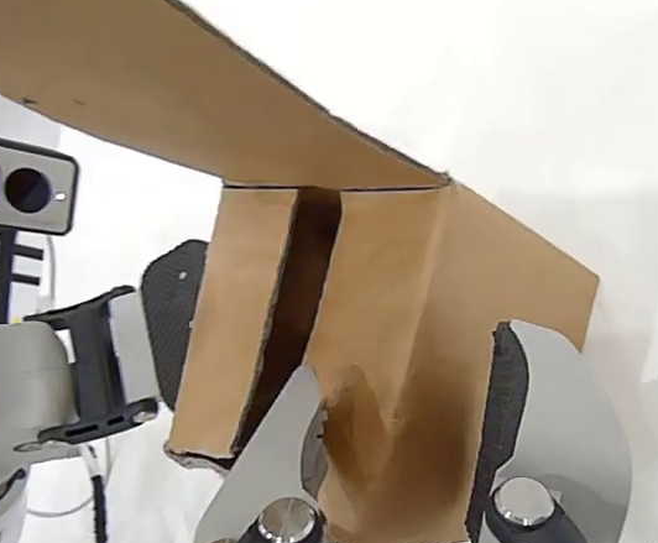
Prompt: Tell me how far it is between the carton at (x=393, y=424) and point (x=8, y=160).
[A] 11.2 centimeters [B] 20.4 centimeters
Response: [B] 20.4 centimeters

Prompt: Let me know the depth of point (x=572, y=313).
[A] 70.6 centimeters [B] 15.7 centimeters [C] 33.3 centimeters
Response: [B] 15.7 centimeters

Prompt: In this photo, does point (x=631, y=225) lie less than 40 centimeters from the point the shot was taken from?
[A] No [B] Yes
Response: [B] Yes

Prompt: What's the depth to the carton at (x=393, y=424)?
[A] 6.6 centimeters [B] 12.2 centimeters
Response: [B] 12.2 centimeters

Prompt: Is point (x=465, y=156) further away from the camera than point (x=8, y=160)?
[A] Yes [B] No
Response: [B] No

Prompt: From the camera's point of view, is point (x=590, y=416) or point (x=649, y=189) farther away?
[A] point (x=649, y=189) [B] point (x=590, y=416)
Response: [A] point (x=649, y=189)

